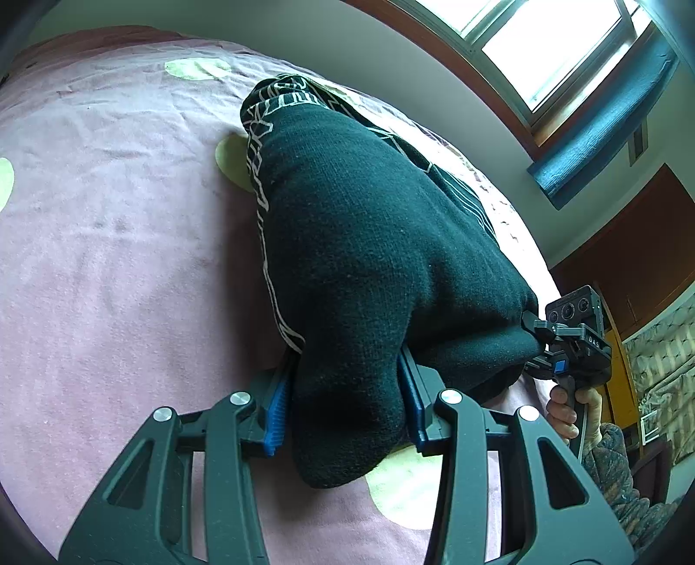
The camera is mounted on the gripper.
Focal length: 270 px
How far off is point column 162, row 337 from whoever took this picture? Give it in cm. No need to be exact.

11

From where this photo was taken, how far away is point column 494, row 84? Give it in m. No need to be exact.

0.69

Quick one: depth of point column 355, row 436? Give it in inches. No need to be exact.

3

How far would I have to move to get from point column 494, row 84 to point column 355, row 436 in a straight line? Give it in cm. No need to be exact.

117

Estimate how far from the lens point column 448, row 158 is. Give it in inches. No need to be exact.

23

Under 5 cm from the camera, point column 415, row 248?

no

